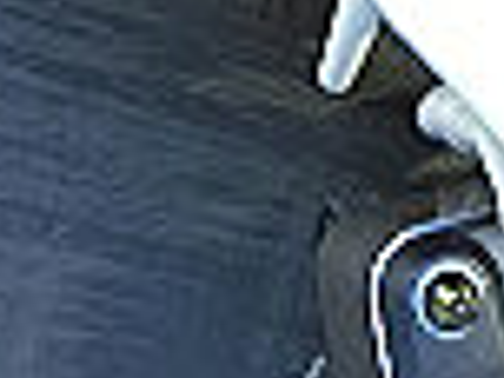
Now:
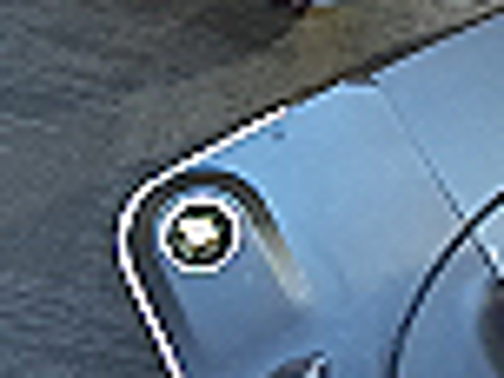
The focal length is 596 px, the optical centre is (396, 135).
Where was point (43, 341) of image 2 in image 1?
out of view
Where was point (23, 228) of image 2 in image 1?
out of view
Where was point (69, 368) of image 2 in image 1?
out of view
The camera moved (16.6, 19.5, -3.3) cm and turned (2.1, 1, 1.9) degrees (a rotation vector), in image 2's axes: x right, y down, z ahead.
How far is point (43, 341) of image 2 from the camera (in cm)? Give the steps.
Match in image 1: out of view, so can't triangulate
Depth ≈ 60.9 cm
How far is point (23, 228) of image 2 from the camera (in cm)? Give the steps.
Match in image 1: out of view, so can't triangulate
Depth ≈ 62.2 cm
